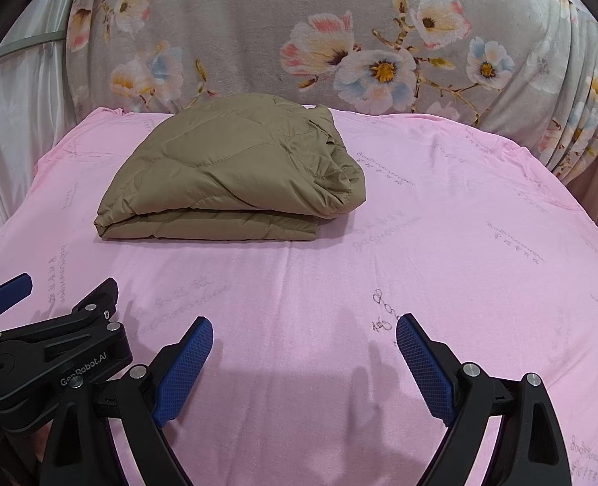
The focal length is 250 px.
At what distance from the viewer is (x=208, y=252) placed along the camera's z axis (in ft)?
0.67

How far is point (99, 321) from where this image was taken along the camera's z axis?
90mm

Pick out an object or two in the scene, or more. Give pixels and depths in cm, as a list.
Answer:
- grey floral cloth (344, 54): 47.1 cm
- jacket (232, 170): 18.0 cm

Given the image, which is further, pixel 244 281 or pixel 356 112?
pixel 356 112

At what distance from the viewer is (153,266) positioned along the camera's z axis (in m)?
0.19

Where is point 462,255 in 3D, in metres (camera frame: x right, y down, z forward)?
(0.162, 0.011, 0.208)

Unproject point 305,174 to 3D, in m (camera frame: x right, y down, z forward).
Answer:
(0.005, -0.055, 0.197)

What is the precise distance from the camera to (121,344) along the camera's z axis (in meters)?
0.08

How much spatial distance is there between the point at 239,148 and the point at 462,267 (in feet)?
0.74

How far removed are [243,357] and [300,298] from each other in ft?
0.19

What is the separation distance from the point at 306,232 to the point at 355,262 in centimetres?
5.0

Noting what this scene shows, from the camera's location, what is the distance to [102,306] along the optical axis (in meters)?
0.10

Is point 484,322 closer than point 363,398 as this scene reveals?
No

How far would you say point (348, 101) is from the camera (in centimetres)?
57.7

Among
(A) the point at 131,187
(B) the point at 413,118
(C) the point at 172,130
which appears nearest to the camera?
(A) the point at 131,187

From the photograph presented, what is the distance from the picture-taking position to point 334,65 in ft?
1.63

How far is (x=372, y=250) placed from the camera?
211 millimetres

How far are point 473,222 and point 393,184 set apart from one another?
0.395 feet
